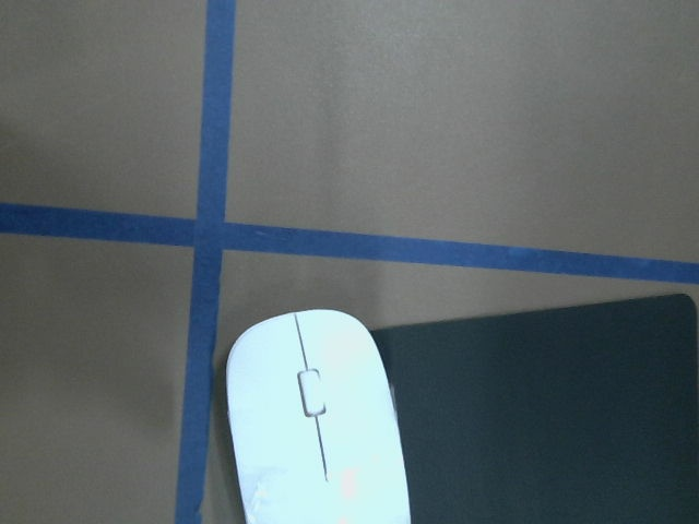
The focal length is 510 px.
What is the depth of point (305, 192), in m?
0.193
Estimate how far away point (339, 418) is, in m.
0.175
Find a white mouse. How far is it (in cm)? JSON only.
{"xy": [319, 455], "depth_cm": 17.2}
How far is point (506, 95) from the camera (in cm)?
21.1
